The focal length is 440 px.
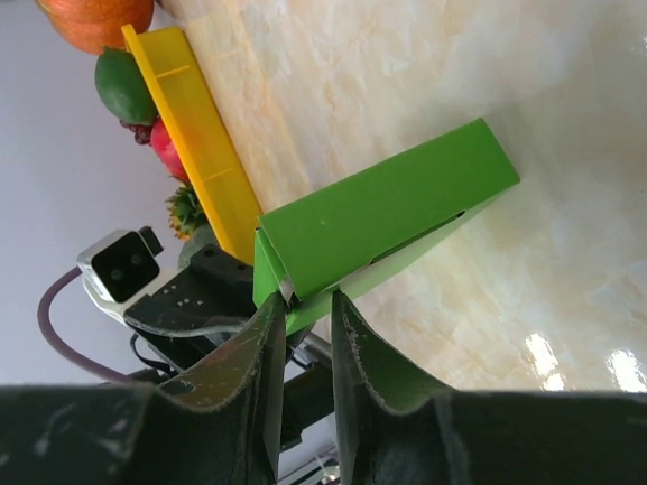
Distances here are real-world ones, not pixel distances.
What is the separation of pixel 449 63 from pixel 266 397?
12.0cm

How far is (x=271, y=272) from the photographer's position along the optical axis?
12.7cm

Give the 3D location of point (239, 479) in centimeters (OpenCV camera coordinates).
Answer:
(-1.2, 3.3, 6.1)

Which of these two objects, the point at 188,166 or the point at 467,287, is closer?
the point at 467,287

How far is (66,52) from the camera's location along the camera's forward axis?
757 mm

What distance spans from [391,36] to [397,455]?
15.4 cm

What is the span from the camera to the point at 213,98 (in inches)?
20.04

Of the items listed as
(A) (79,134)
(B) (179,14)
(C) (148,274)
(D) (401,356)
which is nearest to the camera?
(D) (401,356)

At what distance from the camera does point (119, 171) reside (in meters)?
0.782

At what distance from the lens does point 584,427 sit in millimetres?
32

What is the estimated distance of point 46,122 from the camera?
74.9 centimetres

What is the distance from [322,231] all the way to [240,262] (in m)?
0.194

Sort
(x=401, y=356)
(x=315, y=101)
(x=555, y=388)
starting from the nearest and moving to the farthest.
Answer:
(x=401, y=356)
(x=555, y=388)
(x=315, y=101)

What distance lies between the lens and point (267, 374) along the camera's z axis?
0.081 metres

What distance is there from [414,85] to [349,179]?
63 millimetres

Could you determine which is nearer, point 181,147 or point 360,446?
point 360,446

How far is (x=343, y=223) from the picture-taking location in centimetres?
12.3

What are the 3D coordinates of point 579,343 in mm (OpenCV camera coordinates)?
(86, 34, 146)

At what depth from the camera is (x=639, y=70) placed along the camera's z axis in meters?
0.094

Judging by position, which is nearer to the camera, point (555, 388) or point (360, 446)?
point (360, 446)

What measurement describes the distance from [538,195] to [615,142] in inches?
1.21

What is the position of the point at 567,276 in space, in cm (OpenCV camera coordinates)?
(7.7, 1.1, 13.8)

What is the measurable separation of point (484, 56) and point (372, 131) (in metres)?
0.084
